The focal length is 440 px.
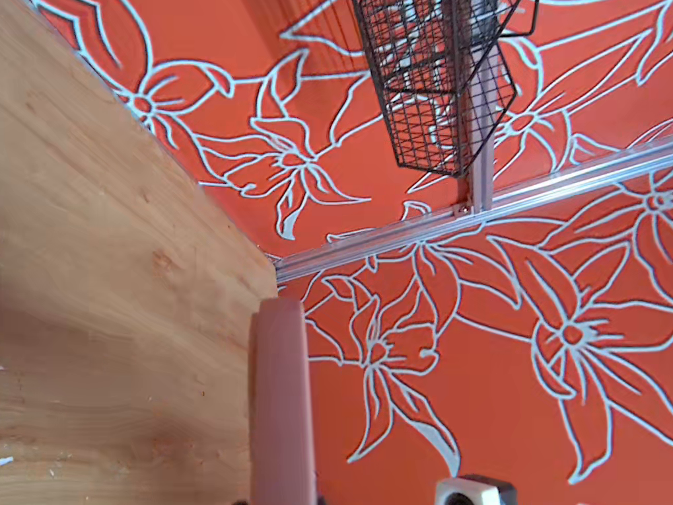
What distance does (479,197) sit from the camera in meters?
0.809

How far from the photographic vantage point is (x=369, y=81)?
57.9cm

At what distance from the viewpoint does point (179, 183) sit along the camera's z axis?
1.835 feet

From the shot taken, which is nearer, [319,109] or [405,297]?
[319,109]

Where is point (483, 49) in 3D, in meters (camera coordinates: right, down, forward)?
(0.156, -0.207, 0.531)

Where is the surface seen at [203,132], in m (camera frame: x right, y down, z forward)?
(-0.180, -0.150, 0.582)

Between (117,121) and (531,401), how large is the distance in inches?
27.21

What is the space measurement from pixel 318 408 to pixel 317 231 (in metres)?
0.305

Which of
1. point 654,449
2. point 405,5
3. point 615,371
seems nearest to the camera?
point 405,5

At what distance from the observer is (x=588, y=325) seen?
75.5 cm

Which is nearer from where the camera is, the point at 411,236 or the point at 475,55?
the point at 475,55

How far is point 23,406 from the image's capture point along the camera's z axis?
25.8 centimetres

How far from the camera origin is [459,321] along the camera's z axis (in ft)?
2.645

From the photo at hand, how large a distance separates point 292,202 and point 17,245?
0.495 metres

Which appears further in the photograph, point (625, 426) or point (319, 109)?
point (625, 426)

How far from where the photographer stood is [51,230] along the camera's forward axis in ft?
1.057

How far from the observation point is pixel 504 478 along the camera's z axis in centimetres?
69.9

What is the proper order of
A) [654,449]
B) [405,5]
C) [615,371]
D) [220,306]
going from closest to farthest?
[405,5] < [220,306] < [654,449] < [615,371]

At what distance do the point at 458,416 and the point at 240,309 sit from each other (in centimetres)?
39.0

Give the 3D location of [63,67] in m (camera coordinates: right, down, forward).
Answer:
(-0.257, -0.162, 0.388)

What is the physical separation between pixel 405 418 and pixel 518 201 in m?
0.406

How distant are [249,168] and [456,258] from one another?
16.23 inches

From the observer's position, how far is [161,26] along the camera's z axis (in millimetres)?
450
